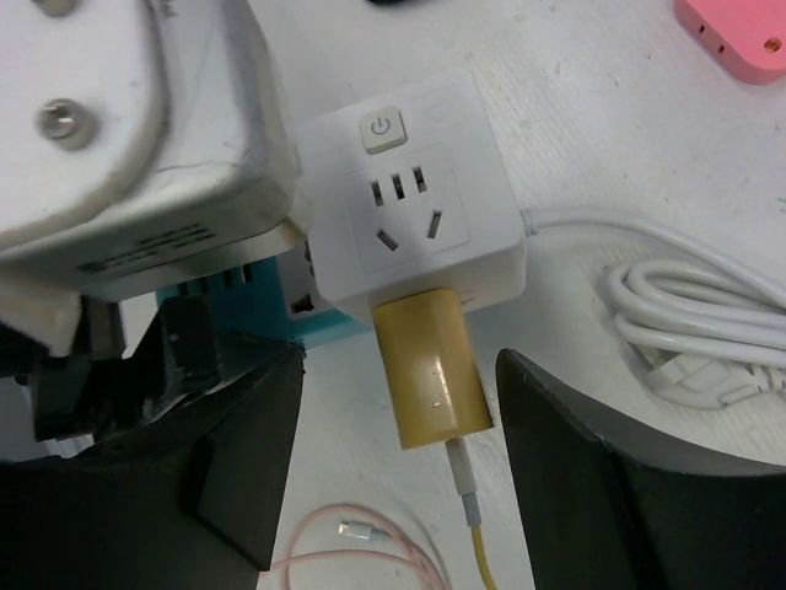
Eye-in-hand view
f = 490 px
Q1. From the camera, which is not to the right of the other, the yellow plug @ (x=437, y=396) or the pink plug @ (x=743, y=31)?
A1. The yellow plug.

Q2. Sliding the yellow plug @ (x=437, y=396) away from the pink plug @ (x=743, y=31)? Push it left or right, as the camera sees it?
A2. Left.

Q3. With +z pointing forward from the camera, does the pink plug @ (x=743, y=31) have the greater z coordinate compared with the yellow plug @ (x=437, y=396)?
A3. Yes.

